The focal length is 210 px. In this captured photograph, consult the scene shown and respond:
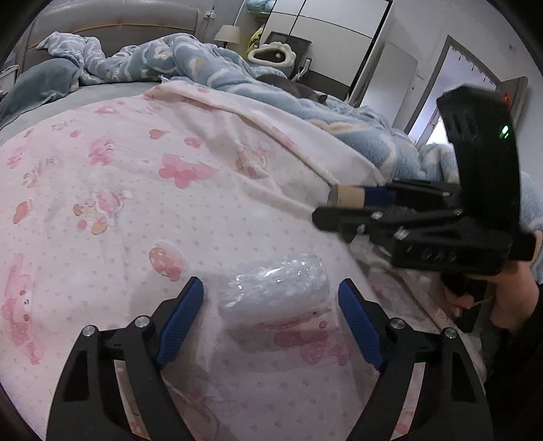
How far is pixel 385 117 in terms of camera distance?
1.77 metres

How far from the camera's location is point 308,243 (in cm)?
16.9

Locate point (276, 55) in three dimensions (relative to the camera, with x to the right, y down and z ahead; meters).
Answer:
(0.058, -1.483, 1.378)

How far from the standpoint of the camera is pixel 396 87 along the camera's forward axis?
153.6 cm

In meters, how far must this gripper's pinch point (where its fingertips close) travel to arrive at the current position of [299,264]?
0.02

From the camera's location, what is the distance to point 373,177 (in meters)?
0.19

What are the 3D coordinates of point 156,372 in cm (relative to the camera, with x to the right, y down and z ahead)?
(-3.6, 4.8, 4.7)

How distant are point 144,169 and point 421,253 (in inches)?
9.24

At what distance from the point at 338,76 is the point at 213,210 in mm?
1985

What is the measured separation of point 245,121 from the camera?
21.6 cm

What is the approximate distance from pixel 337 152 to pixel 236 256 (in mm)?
139

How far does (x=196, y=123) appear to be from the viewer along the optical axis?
249 millimetres

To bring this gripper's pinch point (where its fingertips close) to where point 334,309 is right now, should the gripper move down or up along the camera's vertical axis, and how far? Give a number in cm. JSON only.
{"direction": "down", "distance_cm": 2.3}

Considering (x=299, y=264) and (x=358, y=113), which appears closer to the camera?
(x=299, y=264)

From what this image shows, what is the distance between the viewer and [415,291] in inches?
6.20

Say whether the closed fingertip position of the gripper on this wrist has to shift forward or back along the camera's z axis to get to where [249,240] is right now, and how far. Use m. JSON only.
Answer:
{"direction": "forward", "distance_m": 0.026}

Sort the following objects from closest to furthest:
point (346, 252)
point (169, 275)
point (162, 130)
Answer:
1. point (169, 275)
2. point (346, 252)
3. point (162, 130)

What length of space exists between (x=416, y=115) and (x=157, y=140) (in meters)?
2.55

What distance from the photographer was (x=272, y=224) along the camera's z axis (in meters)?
0.17

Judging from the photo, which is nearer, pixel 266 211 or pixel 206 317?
pixel 206 317

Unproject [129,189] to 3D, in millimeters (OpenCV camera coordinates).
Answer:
(-126, -32, 155)

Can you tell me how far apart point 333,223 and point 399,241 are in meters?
0.06

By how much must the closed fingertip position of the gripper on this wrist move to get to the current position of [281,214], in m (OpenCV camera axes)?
(0.010, -0.044, 0.052)

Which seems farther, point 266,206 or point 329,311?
point 266,206

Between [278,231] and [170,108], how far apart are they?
315mm

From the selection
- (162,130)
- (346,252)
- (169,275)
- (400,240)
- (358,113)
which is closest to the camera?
(400,240)

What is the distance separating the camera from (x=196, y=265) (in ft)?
0.42
